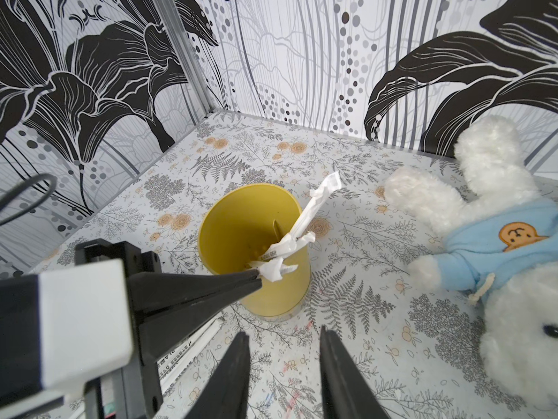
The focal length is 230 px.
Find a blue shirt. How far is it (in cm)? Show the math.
Location: (529, 236)
Edge pixels: (520, 205), (537, 264)
Size in the image = sqrt((537 - 520)**2 + (264 - 205)**2) = 61 px
True size ~ 6.6 cm
Depth = focal length * true size / size in the image = 230 * 6.6 / 61 = 24.9 cm
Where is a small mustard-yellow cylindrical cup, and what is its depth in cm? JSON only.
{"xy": [247, 221], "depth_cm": 31.8}
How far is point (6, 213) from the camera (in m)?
0.482
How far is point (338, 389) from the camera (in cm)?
6.6
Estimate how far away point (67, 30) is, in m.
0.472
